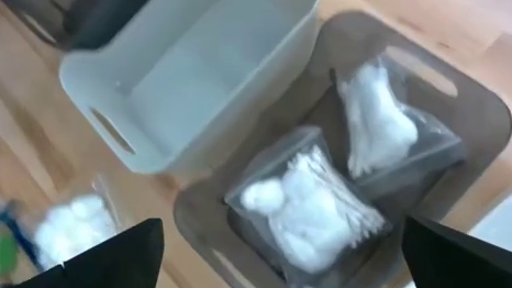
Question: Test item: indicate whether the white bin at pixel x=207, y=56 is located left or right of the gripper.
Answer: left

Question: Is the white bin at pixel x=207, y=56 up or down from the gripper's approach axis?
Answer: Up

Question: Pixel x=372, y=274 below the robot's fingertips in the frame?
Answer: Yes

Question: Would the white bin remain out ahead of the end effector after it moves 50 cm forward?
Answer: No

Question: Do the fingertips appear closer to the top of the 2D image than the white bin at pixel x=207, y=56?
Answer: No

